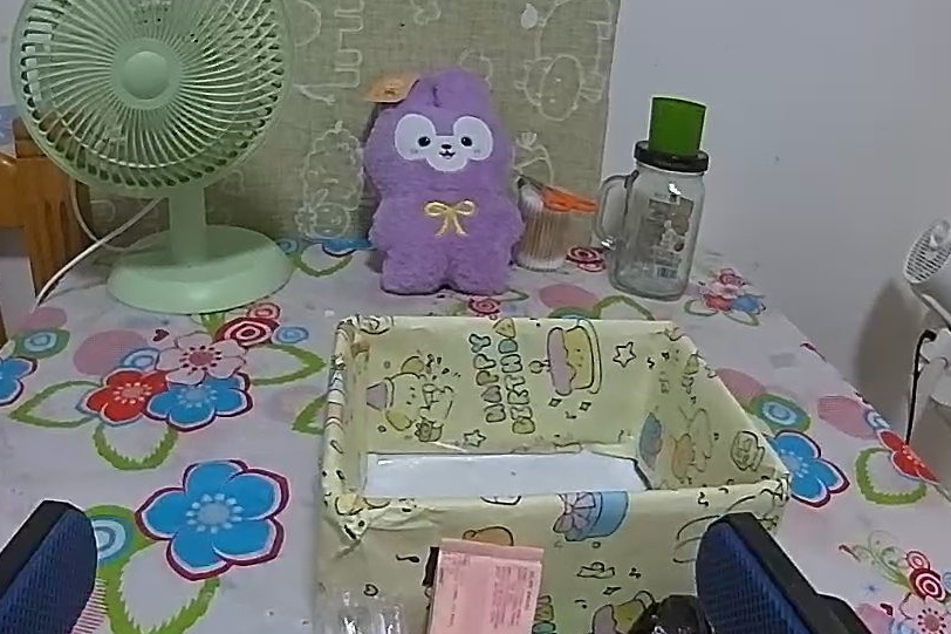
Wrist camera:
### If you were moving the green fan instead, would you move it left or right, as the camera sees it, to put it dead centre?
Right

### Starting from the centre of the picture, which direction leads toward the green fan, right or left?
Left

### A horizontal line sweeps up the photo from the bottom edge. Which of the pink packet seen at (481, 632) or the purple plush does it touch first?
The pink packet

### Compared with the pink packet seen at (481, 632), does the purple plush have more room between it and the photo's bottom edge?
Yes

